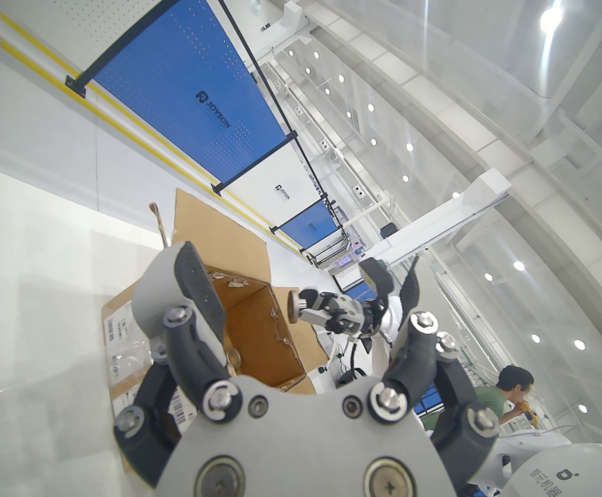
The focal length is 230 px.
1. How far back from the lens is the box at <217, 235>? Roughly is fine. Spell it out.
forty-three centimetres
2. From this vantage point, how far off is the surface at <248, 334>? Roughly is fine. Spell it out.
fifty-seven centimetres
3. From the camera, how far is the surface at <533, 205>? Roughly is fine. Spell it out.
three hundred ninety-six centimetres
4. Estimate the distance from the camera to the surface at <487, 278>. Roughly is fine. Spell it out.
five hundred seventy-four centimetres
